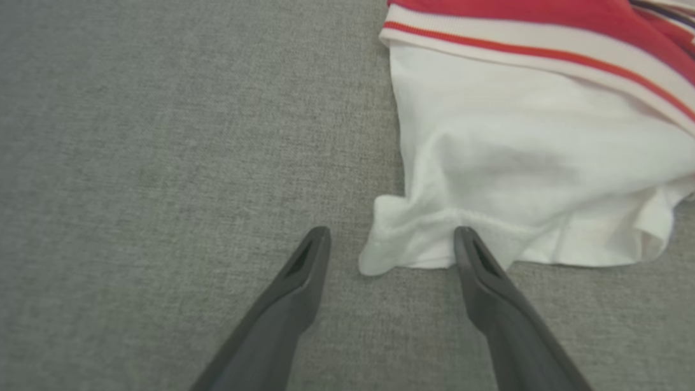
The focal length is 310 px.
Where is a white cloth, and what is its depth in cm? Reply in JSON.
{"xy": [545, 161], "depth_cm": 9.6}
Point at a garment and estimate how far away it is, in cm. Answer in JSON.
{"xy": [593, 112], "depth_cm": 10.5}
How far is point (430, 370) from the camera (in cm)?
9.2
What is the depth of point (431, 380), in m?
0.091
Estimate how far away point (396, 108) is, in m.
0.127
